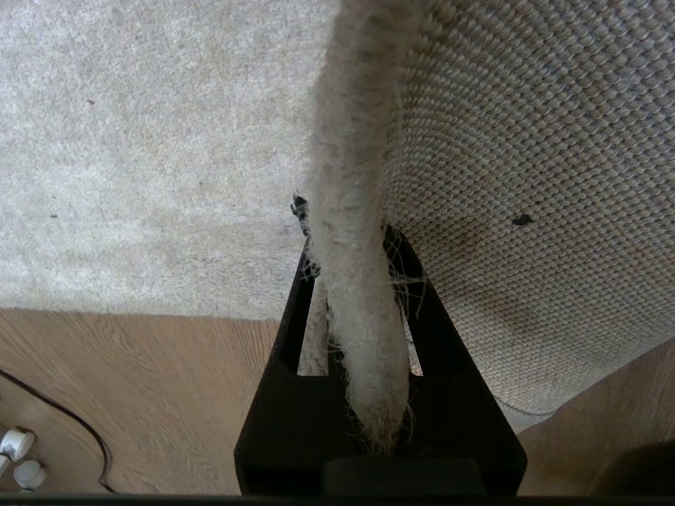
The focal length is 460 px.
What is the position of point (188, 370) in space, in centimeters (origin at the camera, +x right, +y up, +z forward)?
(-16.4, -12.9, 49.6)

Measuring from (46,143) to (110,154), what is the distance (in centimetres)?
4.9

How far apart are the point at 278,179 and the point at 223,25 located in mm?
97

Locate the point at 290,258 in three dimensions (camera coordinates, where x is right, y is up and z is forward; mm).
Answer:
(-36, -4, 353)

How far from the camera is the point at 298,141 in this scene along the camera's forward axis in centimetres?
28.4

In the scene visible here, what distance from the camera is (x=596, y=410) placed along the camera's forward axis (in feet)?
1.435

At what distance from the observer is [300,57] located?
0.823 feet

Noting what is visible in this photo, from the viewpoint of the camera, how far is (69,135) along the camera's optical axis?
30.9 centimetres

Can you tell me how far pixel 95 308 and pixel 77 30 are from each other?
0.901 feet

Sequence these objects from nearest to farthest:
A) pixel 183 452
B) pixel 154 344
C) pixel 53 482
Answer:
pixel 154 344 → pixel 183 452 → pixel 53 482

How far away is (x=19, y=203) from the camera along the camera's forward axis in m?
0.361

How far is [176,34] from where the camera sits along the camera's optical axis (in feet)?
0.826

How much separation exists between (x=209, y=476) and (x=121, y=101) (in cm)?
61.5

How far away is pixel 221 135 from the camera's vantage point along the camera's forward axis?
0.955ft

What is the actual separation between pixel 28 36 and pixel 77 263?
201 millimetres

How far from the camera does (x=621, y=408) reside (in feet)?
1.406

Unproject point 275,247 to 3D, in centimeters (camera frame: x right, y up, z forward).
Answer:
(-4.8, 0.5, 34.8)

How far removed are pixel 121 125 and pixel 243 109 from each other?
0.088 meters

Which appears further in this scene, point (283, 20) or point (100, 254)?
point (100, 254)

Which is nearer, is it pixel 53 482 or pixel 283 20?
pixel 283 20

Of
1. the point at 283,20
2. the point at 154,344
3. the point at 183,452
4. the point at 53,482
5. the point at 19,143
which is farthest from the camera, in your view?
the point at 53,482

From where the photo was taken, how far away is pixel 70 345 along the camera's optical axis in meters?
0.504

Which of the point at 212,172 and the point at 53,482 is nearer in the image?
the point at 212,172
